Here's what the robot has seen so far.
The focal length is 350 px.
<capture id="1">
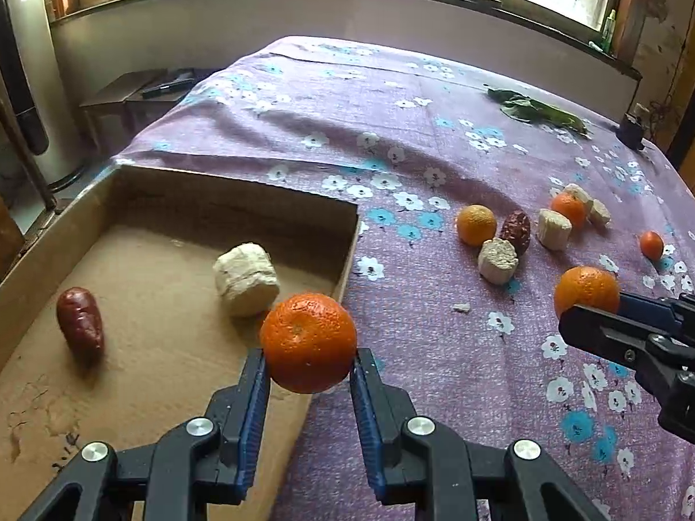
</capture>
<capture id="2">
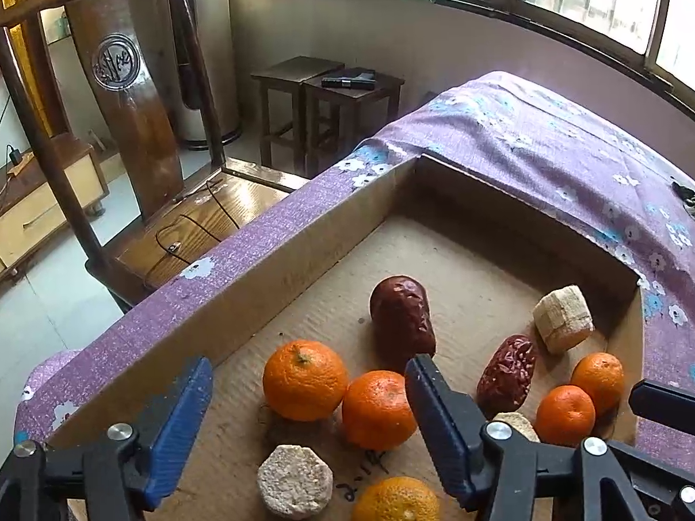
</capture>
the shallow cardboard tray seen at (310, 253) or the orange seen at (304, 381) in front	the orange
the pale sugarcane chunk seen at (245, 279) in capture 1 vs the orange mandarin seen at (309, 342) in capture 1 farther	the pale sugarcane chunk
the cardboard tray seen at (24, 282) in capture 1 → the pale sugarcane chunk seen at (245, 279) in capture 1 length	16.3 cm
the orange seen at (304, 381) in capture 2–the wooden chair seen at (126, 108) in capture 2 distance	59.3 cm
